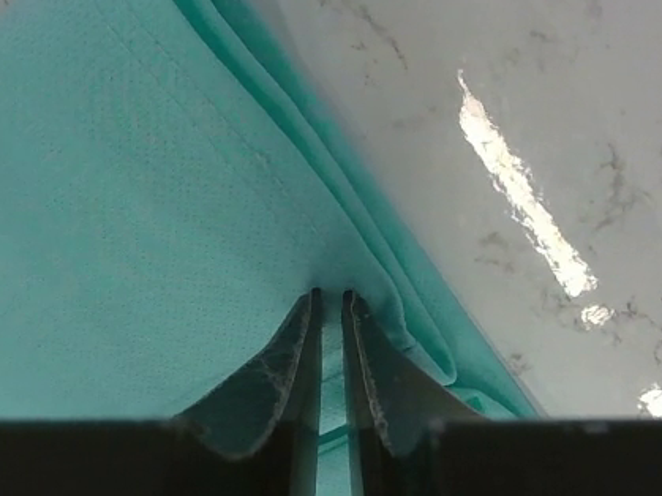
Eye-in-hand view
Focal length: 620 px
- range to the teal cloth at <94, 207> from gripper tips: 2.6 inches.
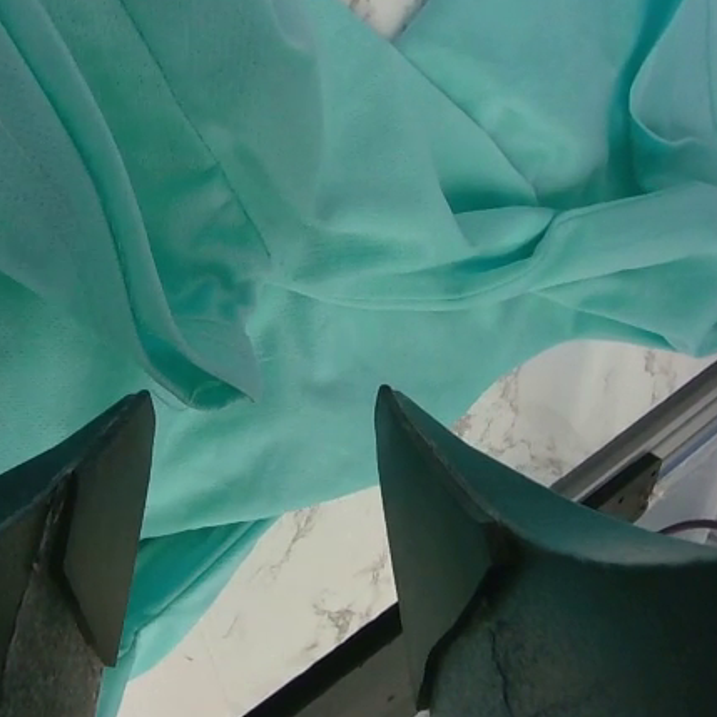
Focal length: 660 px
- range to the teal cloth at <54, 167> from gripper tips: 2.6 inches.
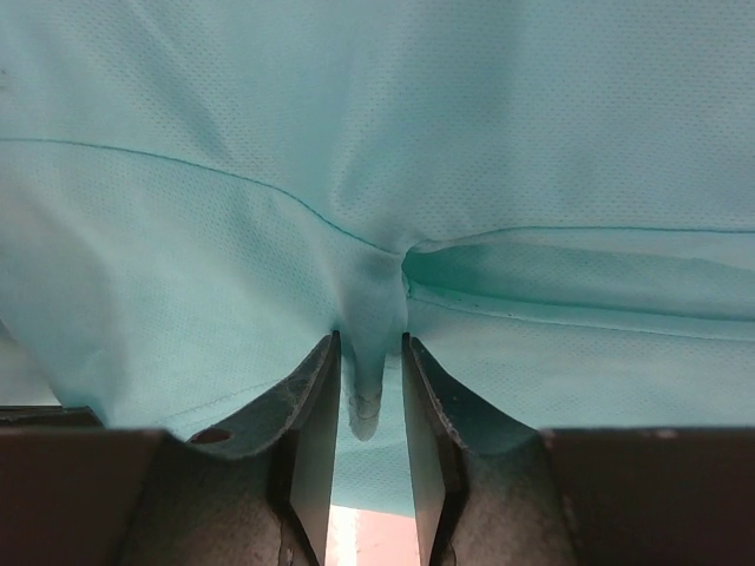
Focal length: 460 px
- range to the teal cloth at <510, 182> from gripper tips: 2.6 inches.
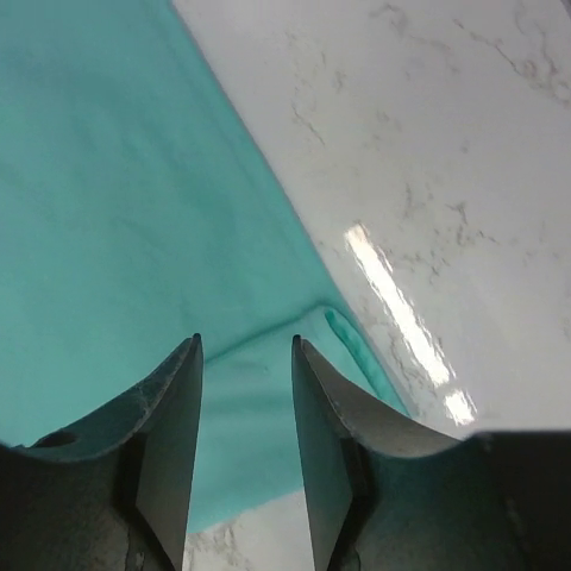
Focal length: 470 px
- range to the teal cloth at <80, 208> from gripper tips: 7.0 inches.
